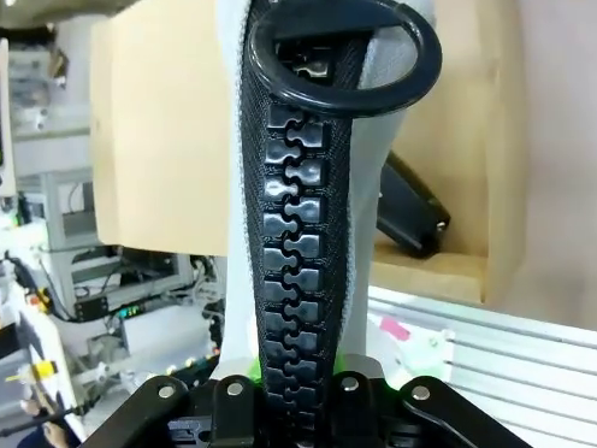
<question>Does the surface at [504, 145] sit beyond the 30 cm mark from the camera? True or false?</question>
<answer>false</answer>
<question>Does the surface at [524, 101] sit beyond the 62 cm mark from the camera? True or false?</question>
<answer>false</answer>
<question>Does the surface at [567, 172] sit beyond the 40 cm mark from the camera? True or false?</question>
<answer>false</answer>
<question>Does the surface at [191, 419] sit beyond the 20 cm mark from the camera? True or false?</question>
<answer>false</answer>
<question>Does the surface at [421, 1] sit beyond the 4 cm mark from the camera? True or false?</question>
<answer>true</answer>
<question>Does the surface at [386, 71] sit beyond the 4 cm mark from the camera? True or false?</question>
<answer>true</answer>
